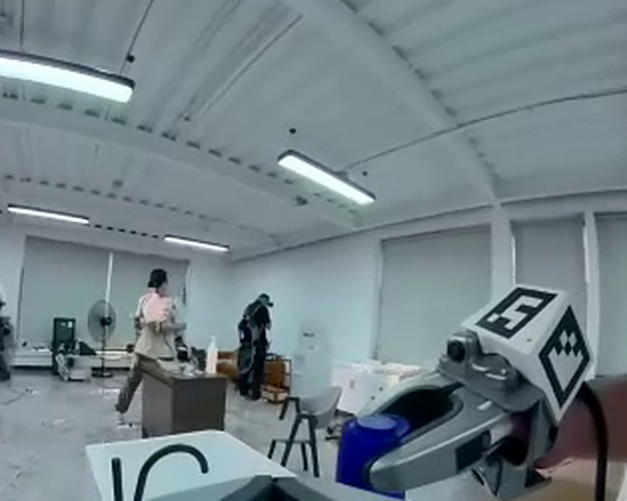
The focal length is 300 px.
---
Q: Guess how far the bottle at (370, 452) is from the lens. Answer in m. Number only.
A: 0.16
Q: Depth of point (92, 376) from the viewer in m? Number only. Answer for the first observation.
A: 4.20
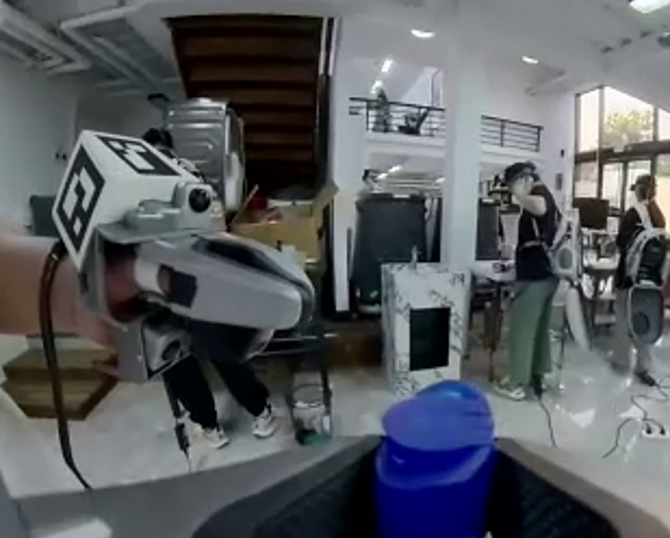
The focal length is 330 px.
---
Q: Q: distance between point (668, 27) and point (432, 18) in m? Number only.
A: 2.04
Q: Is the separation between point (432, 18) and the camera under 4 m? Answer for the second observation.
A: Yep
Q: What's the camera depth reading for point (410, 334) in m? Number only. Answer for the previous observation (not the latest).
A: 4.01
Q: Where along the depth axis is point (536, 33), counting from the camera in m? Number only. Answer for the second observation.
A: 2.16
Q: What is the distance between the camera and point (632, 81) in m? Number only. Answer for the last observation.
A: 2.27
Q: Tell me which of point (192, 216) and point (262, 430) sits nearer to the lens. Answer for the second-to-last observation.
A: point (262, 430)
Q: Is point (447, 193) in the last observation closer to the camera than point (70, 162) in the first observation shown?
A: Yep
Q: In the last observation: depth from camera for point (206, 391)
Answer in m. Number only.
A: 1.68
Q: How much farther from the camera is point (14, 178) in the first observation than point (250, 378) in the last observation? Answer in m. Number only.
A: 1.26
